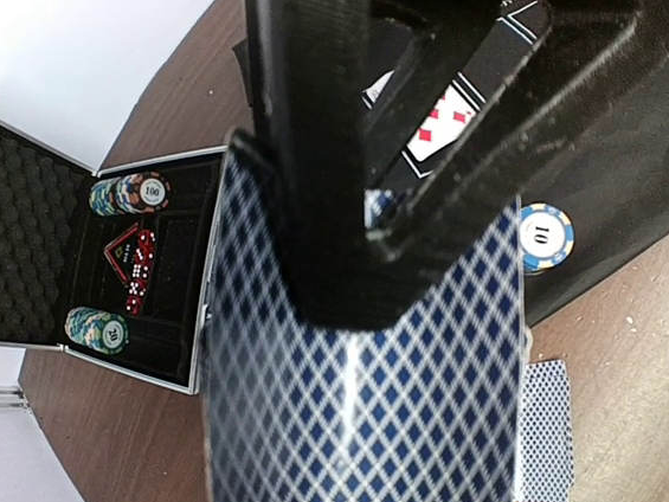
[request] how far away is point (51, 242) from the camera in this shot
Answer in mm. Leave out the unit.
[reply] 358
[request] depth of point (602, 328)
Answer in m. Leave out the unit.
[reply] 0.210
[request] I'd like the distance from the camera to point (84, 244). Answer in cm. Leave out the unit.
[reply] 37.8
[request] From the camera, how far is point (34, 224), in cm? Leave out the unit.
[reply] 33.6
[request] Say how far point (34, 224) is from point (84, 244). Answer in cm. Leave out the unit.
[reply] 6.2
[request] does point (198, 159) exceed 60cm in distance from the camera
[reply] no
